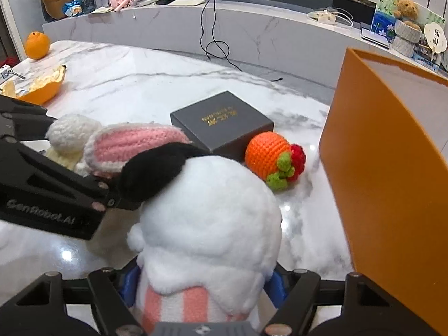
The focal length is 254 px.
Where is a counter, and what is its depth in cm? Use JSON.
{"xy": [147, 81], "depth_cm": 32.0}
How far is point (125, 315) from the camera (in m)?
0.062
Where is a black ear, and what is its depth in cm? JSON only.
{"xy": [151, 172], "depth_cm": 9.5}
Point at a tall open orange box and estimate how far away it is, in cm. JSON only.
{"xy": [391, 158], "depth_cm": 11.0}
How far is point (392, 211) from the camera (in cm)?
11.1
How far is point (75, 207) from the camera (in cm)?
10.6
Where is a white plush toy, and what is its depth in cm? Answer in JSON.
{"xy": [208, 220], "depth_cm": 9.2}
